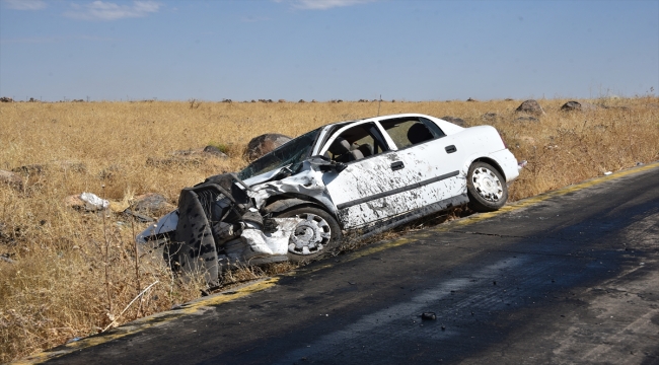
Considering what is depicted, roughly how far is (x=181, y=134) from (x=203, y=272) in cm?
1450

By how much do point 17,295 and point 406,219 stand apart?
14.5 ft

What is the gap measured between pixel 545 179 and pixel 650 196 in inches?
79.9

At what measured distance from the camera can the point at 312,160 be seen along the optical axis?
8148mm

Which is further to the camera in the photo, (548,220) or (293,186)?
(548,220)

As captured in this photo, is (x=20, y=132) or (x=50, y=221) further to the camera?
(x=20, y=132)

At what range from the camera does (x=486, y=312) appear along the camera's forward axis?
218 inches

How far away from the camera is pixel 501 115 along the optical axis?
2694 centimetres

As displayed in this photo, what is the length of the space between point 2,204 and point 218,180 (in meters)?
4.83

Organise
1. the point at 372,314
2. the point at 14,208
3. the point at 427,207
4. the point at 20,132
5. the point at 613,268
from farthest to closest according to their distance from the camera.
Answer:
1. the point at 20,132
2. the point at 14,208
3. the point at 427,207
4. the point at 613,268
5. the point at 372,314

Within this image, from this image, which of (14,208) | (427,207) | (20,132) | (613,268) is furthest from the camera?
(20,132)

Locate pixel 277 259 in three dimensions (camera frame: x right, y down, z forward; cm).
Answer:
(-54, 79, 736)

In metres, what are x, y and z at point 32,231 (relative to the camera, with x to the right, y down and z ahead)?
(-4.00, 0.66, 9.67)

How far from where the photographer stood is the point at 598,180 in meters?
12.9

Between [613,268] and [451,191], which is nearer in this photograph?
[613,268]

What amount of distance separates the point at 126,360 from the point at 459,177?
5580 mm

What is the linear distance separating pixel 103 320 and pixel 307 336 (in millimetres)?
1881

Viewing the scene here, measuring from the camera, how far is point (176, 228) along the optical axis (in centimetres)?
745

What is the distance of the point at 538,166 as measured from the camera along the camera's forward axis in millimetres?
13062

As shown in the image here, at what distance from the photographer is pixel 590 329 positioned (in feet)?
16.5

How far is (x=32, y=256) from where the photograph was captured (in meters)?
8.70

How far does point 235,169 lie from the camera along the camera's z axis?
14750 millimetres

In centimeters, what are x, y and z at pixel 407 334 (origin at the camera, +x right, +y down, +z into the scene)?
(56, 109, 515)
